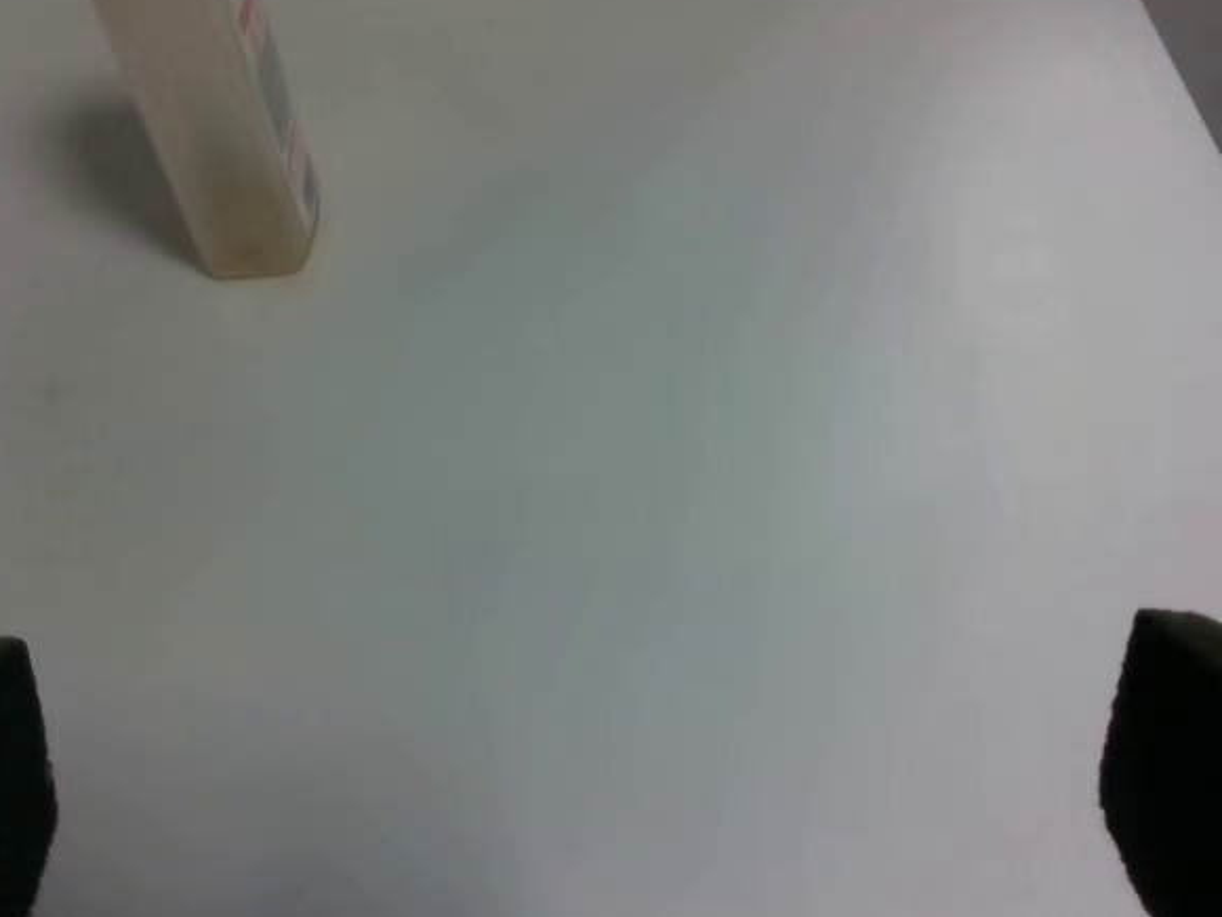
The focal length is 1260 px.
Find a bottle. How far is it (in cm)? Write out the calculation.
Pixel: (213, 110)
Edges: (139, 111), (282, 67)
Size in pixels = sqrt((282 - 139)**2 + (111 - 67)**2) = 150 px
Real size ~ 5.7 cm
Depth = focal length * real size / size in pixels = 1260 * 5.7 / 150 = 47.9 cm
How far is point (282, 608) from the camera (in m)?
0.42
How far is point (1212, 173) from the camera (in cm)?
53.1
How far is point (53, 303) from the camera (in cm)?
51.6
